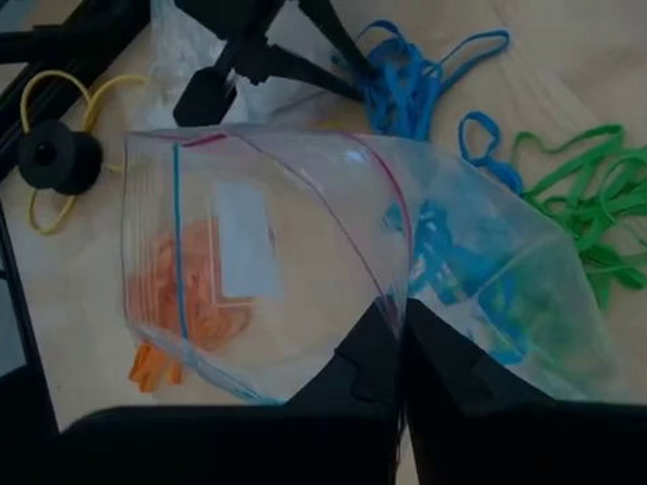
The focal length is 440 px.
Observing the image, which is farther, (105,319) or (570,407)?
(105,319)

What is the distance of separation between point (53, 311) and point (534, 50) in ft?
1.594

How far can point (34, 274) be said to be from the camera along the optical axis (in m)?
0.478

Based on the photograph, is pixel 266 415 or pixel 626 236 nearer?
pixel 266 415

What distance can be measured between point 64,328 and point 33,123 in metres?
0.229

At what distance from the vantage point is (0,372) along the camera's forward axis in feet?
1.566

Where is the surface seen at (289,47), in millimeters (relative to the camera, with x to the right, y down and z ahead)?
(-27, -155, 351)

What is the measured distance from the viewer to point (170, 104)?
0.419 m

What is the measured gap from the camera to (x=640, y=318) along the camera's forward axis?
0.225 m

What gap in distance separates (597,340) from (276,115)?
27.7cm

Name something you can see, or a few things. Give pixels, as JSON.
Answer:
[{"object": "zip strip", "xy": [357, 252]}]

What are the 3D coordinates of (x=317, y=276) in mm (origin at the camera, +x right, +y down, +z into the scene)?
(-4, 25, 317)

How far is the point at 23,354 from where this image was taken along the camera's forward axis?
46.4 centimetres

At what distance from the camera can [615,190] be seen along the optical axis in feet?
0.753

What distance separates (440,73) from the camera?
299mm

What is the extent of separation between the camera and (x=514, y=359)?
223 millimetres

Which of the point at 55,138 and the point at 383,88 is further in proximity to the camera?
the point at 55,138

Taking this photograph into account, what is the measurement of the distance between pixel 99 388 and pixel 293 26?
1.172 feet
